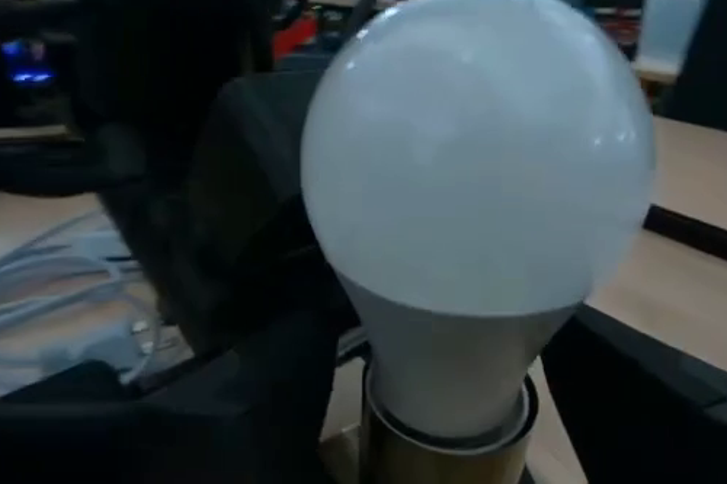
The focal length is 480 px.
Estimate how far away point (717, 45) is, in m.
1.174
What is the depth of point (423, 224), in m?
0.062
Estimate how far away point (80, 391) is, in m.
0.099
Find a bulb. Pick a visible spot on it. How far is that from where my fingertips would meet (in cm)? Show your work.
Where the fingertips would meet: at (433, 306), depth ≈ 10.9 cm
Bulb: at (477, 147), depth ≈ 5.9 cm
Forward = object depth - fingertip depth = 5.9 - 10.9 = -5.0 cm
Right of the fingertips ≈ 0.1 cm
Down from the fingertips ≈ -2.8 cm
Straight-line distance = √(forward² + right² + down²) = √((-5.0)² + 0.1² + (-2.8)²) = 5.7 cm
